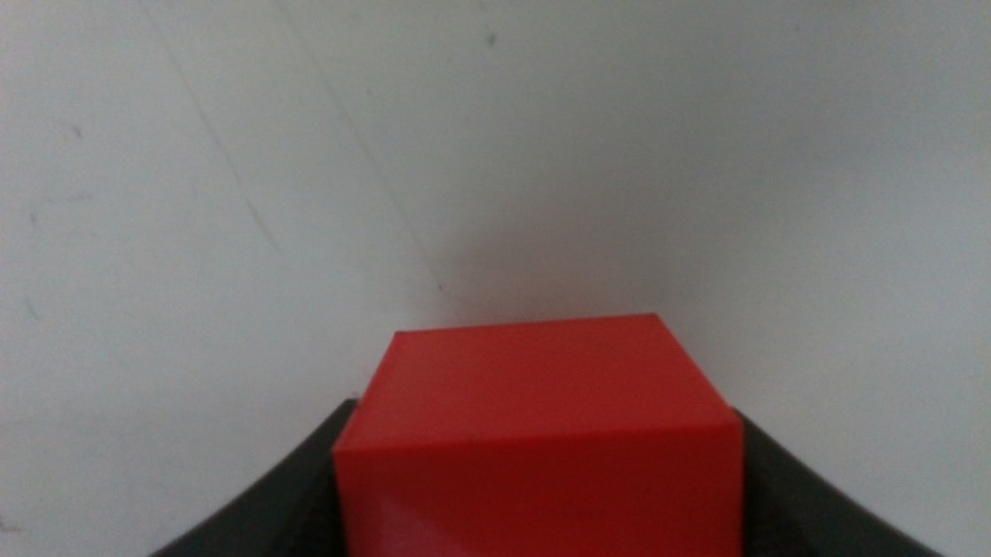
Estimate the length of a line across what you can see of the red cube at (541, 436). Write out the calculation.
True span ≈ 5.1 cm
Edges: (341, 436), (740, 436)
Span in pixels = 740 - 341 = 399 px
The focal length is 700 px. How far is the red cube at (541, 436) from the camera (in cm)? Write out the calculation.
Depth = focal length × true span / span in pixels = 700 × 5.1 / 399 = 8.9 cm
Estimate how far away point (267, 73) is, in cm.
13.2
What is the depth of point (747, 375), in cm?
14.3
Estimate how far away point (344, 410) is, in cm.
11.8
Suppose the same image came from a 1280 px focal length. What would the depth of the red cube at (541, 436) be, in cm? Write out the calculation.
Depth = focal length × true span / span in pixels = 1280 × 5.1 / 399 = 16.4 cm
